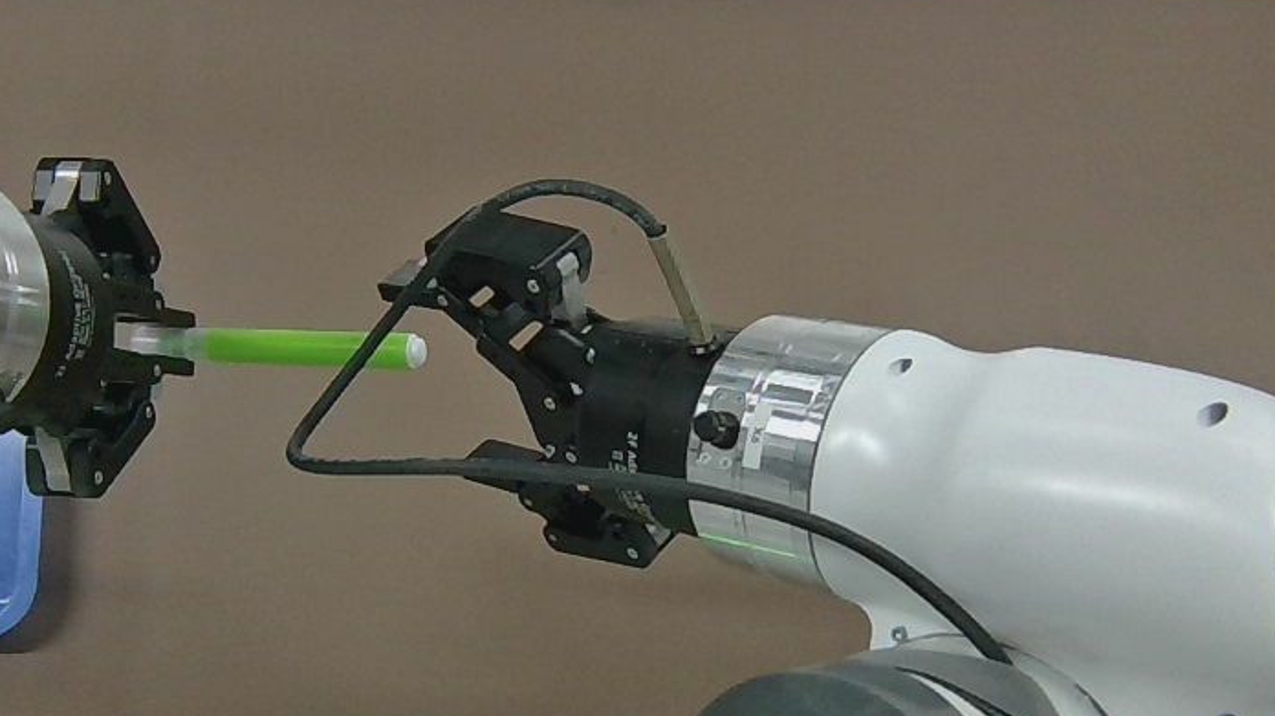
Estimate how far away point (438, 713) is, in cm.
85.5
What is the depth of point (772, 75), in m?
0.930
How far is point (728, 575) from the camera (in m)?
0.870
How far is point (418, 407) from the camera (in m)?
0.887
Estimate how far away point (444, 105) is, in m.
0.926
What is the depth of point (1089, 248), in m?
0.904
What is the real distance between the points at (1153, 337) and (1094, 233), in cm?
8.6
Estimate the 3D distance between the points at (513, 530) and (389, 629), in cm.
10.9
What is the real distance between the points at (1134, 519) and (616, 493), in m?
0.182
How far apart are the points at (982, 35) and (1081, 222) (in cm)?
15.8
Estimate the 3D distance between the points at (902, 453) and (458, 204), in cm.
61.6
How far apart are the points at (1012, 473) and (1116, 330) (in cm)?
62.8
